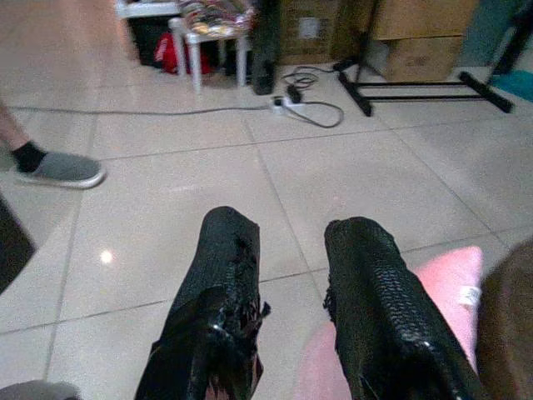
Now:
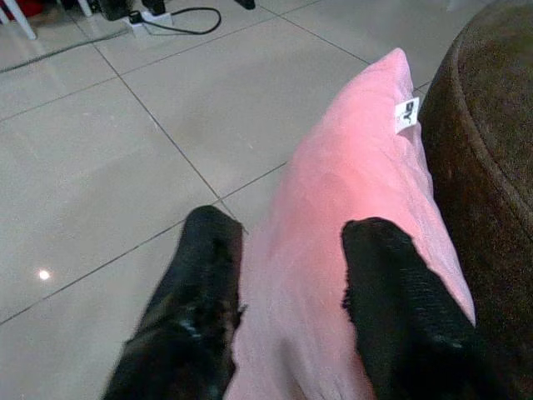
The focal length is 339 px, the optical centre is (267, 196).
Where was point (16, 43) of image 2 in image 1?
[186, 94]
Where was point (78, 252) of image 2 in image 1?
hidden
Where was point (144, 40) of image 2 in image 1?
[279, 119]
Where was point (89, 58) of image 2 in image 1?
[235, 122]
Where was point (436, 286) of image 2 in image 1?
on the gripper
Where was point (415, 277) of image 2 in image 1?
on the gripper
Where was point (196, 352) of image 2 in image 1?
on the gripper
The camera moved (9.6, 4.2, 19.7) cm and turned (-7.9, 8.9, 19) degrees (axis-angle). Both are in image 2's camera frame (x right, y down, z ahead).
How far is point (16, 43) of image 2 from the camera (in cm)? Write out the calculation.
Match in image 1: (186, 94)
Lens distortion: small
With the camera's turn undone = (186, 94) rotated by (7.9, -8.9, -19) degrees = (82, 79)
Shift in x = 82 - 16 = 66 px
Pixels from centre = 82 - 267 = -185 px
Depth = (focal length * move right - pixels from centre * move ahead) / shift = (339 * 9.6 - (-185) * 19.7) / 66 = (3254.4 - (-3644.5)) / 66 = 6898.9 / 66 = 104.5 cm
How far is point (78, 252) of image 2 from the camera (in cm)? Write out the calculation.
Match in image 1: hidden, so can't triangulate
Depth ≈ 59.7 cm
